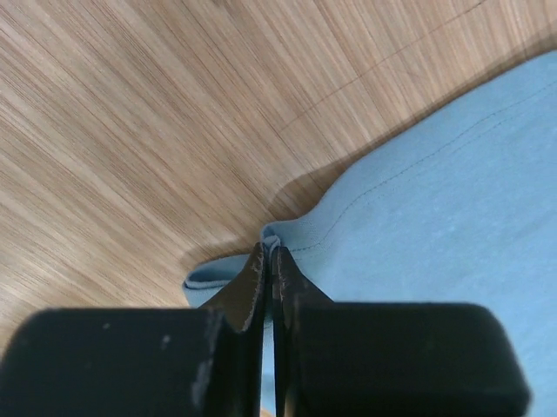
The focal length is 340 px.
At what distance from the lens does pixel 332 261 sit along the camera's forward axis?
16.7 centimetres

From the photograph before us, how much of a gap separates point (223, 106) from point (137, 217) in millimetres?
58

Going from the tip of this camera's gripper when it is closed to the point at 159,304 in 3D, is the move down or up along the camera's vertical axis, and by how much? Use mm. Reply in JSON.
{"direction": "down", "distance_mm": 27}

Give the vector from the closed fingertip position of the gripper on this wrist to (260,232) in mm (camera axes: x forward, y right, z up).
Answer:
(6, -5, 8)

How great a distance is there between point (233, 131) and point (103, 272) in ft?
0.279

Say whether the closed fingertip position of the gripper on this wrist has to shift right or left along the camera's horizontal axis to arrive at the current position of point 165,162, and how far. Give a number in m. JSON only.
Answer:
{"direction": "left", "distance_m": 0.041}

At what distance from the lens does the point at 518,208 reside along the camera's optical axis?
6.89 inches

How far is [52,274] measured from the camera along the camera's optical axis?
0.477 feet

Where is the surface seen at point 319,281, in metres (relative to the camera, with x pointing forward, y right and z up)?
(0.171, 0.020, -0.035)

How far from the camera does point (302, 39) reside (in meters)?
0.124

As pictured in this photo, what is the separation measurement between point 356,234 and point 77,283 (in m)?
0.128

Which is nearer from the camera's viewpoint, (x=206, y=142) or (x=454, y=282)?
(x=206, y=142)

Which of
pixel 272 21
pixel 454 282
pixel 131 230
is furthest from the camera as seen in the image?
pixel 454 282

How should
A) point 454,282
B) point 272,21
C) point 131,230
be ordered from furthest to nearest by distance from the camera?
point 454,282 → point 131,230 → point 272,21

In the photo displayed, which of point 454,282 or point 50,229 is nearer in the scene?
point 50,229

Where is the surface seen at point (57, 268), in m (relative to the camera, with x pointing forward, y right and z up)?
(0.145, -0.095, -0.025)

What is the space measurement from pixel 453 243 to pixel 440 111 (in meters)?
0.072

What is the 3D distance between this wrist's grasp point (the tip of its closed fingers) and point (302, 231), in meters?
0.017

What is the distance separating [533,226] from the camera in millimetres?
183

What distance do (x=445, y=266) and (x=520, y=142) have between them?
0.071 meters

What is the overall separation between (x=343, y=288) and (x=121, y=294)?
0.355 ft

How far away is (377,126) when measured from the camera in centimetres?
14.4

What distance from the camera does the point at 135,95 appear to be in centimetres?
12.1

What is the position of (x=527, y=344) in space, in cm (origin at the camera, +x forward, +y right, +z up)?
(23.8, 17.5, -9.4)

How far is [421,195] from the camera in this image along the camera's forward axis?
160mm

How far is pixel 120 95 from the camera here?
12.0 cm
